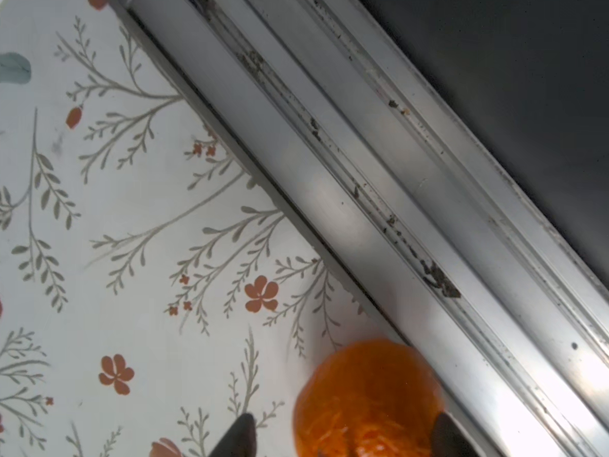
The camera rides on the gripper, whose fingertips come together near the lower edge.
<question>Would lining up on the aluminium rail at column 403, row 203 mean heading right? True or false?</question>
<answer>true</answer>
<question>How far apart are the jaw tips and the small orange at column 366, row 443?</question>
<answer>approx 0.7 centimetres</answer>
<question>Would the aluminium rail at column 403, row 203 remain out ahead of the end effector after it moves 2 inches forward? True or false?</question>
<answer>true</answer>
